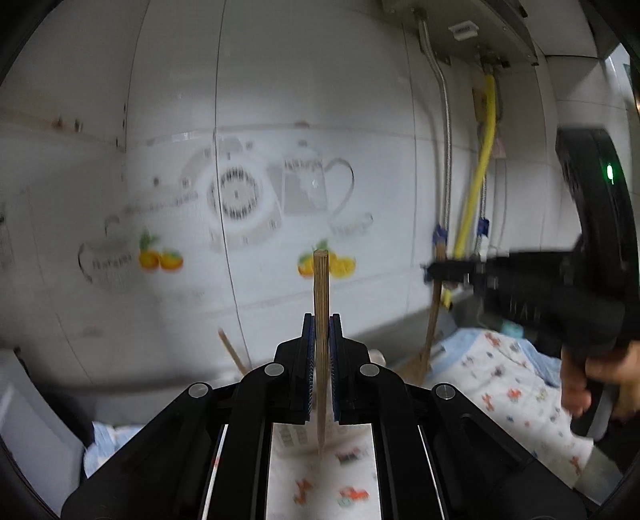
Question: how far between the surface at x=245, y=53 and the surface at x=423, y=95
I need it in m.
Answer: Around 0.326 m

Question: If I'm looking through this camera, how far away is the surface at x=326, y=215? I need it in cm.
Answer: Around 35.8 cm

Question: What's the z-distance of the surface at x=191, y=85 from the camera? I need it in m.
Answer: Around 0.223 m

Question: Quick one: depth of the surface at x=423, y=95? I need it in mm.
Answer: Around 365 mm

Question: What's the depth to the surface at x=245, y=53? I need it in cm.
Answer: Around 23.5 cm

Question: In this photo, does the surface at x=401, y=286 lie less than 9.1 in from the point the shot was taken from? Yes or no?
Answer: No

